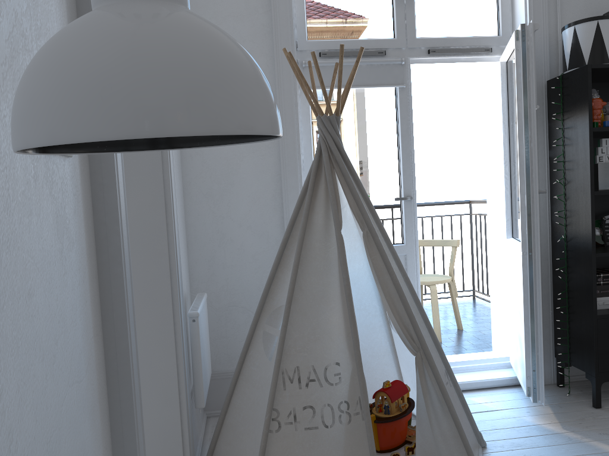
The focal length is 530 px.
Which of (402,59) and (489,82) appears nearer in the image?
(402,59)

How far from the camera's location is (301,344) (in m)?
1.93

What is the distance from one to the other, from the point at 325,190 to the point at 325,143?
19 cm

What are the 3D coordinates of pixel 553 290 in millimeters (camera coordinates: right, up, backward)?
(1370, -317, -2896)

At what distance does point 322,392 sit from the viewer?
187 cm

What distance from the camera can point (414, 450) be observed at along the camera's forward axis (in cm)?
225

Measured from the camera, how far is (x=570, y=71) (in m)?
2.64

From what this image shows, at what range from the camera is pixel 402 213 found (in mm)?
2980

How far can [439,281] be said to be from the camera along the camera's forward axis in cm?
388

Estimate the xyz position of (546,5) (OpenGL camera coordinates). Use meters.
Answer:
(1.30, 1.22, -2.84)

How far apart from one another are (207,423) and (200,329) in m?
0.79

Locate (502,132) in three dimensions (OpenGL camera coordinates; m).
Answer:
(1.12, 0.56, -2.98)

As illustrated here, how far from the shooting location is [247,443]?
200 cm

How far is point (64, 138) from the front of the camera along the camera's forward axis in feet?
1.06

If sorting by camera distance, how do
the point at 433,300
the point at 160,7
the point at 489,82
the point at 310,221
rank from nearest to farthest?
the point at 160,7 → the point at 310,221 → the point at 489,82 → the point at 433,300

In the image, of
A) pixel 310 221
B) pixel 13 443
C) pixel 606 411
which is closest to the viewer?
pixel 13 443

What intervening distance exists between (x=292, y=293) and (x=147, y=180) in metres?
0.66

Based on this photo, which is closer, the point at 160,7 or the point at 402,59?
the point at 160,7

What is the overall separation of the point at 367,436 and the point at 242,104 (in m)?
1.58

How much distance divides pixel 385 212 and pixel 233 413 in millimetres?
1411

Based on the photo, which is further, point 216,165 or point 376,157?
point 376,157

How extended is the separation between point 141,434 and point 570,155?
243cm

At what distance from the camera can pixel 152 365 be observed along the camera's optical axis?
6.32 ft
